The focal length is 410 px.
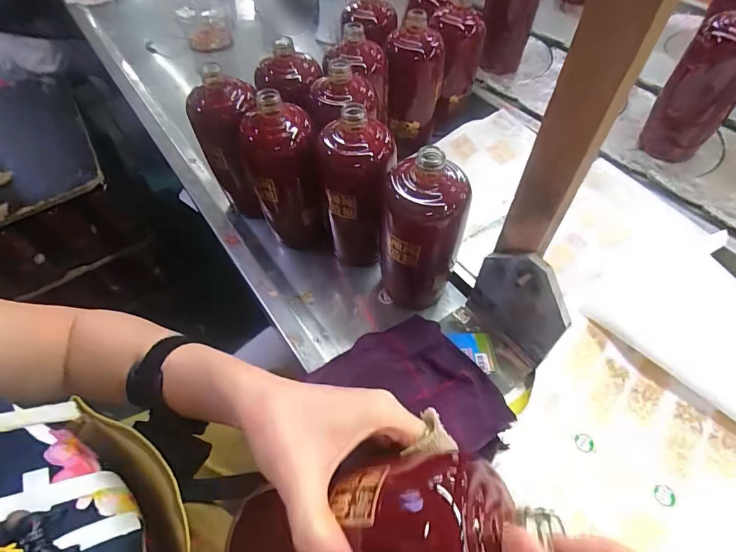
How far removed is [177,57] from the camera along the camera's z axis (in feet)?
2.914

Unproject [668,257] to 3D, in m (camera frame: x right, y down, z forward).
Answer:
(0.349, -0.022, 0.476)

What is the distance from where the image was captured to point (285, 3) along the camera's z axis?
923 millimetres

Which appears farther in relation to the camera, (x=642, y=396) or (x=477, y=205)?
(x=477, y=205)

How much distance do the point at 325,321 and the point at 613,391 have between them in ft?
1.004

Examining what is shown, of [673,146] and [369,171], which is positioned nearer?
[369,171]

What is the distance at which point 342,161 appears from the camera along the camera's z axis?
15.95 inches

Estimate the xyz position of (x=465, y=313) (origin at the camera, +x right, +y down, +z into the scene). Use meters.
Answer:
(0.109, 0.042, 0.460)

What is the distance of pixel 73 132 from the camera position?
104.5 centimetres

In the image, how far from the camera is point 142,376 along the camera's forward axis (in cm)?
30.8

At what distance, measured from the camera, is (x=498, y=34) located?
70.3 cm

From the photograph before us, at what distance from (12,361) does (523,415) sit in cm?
42.9

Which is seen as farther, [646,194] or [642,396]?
[646,194]

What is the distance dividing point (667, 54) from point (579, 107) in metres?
0.675

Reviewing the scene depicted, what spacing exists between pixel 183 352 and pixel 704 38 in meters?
0.655

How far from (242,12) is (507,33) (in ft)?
2.593

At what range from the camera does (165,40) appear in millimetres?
899

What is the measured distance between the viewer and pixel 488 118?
62.1cm

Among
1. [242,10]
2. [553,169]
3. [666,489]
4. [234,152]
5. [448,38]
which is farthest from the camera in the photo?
[242,10]

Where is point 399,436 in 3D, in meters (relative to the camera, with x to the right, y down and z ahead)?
(0.018, 0.094, 0.240)

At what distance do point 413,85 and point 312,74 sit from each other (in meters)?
0.164

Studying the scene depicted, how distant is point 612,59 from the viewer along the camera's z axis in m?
0.239

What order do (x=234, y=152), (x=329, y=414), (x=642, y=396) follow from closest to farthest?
(x=329, y=414), (x=642, y=396), (x=234, y=152)
